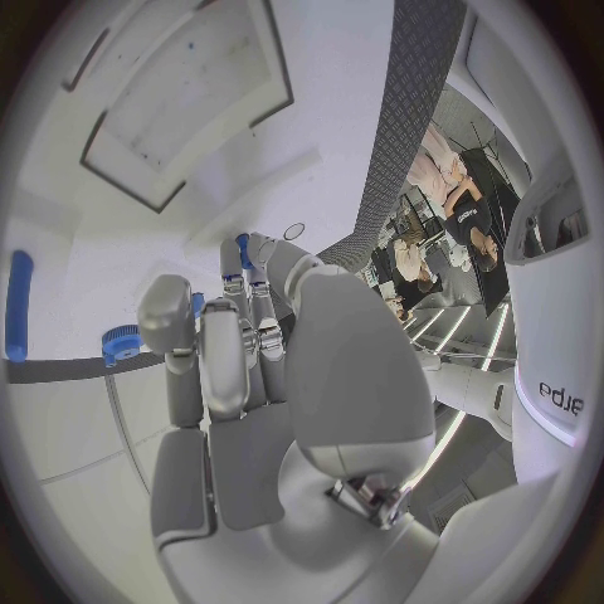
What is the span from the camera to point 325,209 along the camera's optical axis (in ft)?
0.51

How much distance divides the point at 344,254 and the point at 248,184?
275 millimetres

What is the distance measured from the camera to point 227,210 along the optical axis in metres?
0.10

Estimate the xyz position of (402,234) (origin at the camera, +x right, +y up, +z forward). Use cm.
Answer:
(139.9, 71.1, 192.4)

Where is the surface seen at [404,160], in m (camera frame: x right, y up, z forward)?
(0.116, 0.121, 0.135)

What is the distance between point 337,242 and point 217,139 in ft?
0.75

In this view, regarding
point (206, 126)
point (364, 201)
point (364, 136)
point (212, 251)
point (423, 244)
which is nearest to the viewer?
point (206, 126)

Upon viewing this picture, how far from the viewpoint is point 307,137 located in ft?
0.27

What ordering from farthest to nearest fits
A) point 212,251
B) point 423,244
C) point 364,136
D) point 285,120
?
point 423,244 > point 212,251 > point 364,136 > point 285,120

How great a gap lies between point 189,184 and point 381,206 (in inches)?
9.53

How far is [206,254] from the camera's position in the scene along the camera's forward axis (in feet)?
0.41

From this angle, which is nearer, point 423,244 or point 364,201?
point 364,201

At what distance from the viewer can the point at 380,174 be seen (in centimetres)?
14.6

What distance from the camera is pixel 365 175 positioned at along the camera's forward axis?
0.451ft

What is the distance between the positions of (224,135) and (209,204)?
1.78 inches

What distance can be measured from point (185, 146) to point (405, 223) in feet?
8.12

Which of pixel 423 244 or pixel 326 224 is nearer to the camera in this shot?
pixel 326 224

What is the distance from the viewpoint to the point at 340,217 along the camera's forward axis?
185 mm

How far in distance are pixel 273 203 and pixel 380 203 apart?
170 mm

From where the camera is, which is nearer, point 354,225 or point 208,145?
point 208,145

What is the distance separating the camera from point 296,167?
0.320 feet

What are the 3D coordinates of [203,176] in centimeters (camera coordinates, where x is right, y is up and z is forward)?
(-4.9, 5.2, 7.1)

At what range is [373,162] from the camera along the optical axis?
0.414ft
